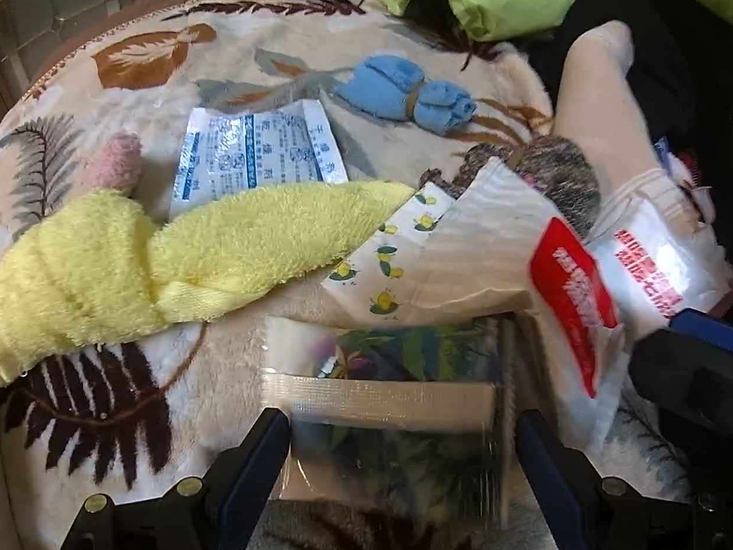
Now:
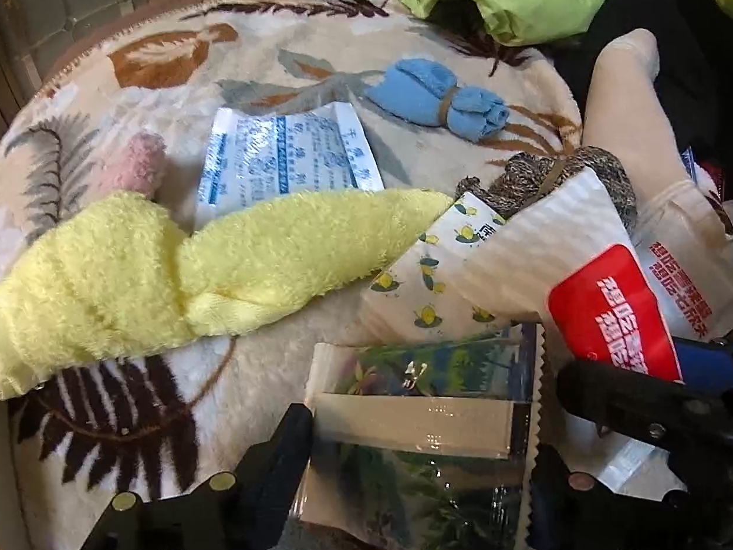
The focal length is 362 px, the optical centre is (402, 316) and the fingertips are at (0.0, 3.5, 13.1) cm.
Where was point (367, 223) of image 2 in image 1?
[327, 214]
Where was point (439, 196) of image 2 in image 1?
[400, 187]
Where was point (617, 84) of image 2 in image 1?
[588, 76]
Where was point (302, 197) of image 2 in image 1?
[265, 190]
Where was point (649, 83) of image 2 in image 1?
[621, 73]
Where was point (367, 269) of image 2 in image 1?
[328, 258]
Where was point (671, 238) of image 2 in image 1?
[638, 225]
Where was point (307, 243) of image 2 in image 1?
[269, 233]
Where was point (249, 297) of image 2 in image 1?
[214, 285]
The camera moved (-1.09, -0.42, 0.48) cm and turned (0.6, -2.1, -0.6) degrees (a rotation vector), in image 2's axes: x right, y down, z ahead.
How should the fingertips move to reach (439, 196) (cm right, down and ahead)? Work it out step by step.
Match in image 1: (400, 187)
Lens distortion: too large to triangulate
Depth by eye ≈ 15.4 cm
Right of the camera ≈ 1.6 cm
Down from the camera ≈ -5.3 cm
From the fingertips = (right, down, depth) - fingertips = (1.6, -5.3, 15.4) - (0.0, 3.5, 13.1) = (1.6, -8.8, 2.3) cm
Between the fingers? no
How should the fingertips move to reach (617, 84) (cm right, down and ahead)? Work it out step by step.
Match in image 1: (588, 76)
Lens distortion: too large to triangulate
Depth by eye ≈ 17.4 cm
Right of the camera ≈ 14.4 cm
Down from the camera ≈ -15.6 cm
From the fingertips = (right, down, depth) - fingertips = (14.4, -15.6, 17.4) - (0.0, 3.5, 13.1) = (14.4, -19.1, 4.3) cm
Between the fingers? no
